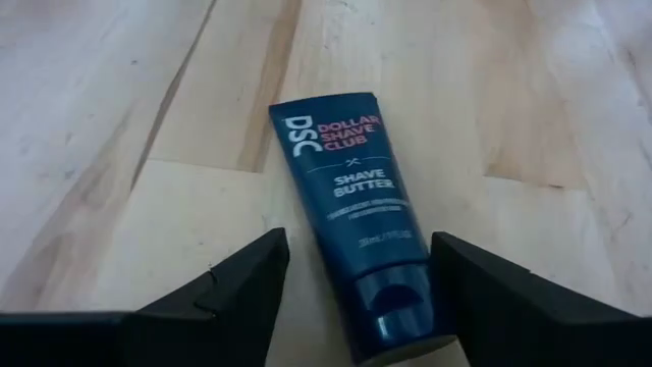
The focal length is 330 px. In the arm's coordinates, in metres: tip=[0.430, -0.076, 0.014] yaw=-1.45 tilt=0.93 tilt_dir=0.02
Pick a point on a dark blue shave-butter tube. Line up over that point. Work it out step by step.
Dark blue shave-butter tube: pixel (350, 194)
Spot straight below the gripper: (359, 243)
Error right in the picture ≈ -0.006 m
Error up in the picture ≈ 0.007 m
Picture right, in the arm's axes = (cos(yaw), sin(yaw)) = (cos(-1.45), sin(-1.45)) = (0.121, -0.993)
Picture up, in the arm's axes = (-sin(yaw), cos(yaw)) = (0.993, 0.121)
Move = error right × picture right + error up × picture up = -0.006 × (0.121, -0.993) + 0.007 × (0.993, 0.121) = (0.006, 0.007) m
Goal = tip + move = (0.430, -0.076) + (0.006, 0.007) = (0.436, -0.069) m
Distance to move = √(0.006² + 0.007²) = 0.009 m
Lined up already (within 0.02 m)? 0.009 < 0.02, so yes
